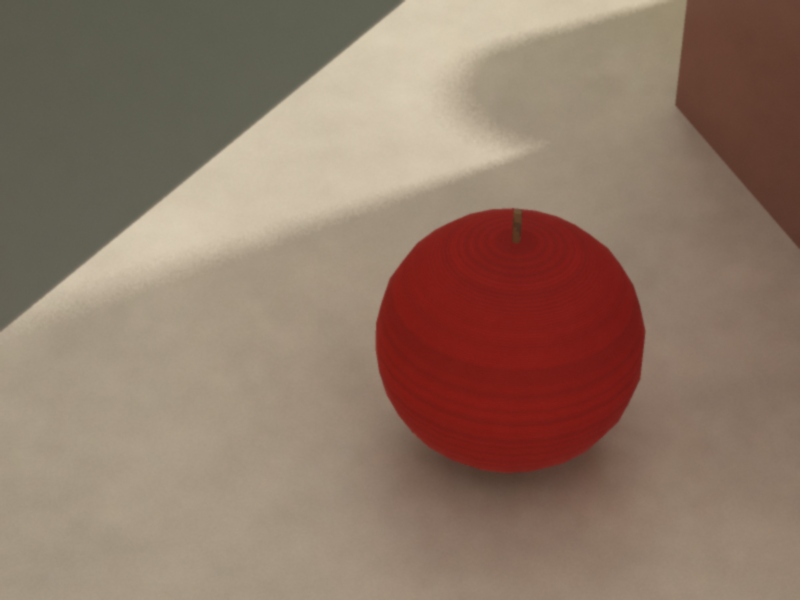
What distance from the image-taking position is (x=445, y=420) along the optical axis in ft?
2.086

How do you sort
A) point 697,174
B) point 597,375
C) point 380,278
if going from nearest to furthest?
point 597,375, point 380,278, point 697,174

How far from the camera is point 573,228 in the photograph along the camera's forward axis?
65.4 cm

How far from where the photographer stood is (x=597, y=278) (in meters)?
0.637

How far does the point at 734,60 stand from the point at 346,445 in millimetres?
207

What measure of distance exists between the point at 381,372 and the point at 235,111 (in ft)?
5.895

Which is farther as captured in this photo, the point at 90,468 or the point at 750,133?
the point at 750,133

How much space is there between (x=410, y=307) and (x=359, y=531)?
0.067 metres

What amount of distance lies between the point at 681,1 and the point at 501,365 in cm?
30.9

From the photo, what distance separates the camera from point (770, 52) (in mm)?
751

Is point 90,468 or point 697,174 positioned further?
point 697,174

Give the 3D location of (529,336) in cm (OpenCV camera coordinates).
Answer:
(3.6, 1.0, 62.3)

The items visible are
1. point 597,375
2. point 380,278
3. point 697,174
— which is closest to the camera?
point 597,375

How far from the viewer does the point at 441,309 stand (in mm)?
630

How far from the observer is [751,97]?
771mm

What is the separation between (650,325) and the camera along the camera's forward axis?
72.7cm

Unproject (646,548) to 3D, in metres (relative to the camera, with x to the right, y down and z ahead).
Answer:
(0.070, 0.071, 0.646)

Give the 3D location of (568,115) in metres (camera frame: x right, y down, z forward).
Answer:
(0.061, -0.067, 0.823)

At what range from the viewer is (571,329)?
0.626 m

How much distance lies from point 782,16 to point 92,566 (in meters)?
0.289

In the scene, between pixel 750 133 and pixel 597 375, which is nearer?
pixel 597 375

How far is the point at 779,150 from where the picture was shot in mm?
760

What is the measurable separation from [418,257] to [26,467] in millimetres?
133
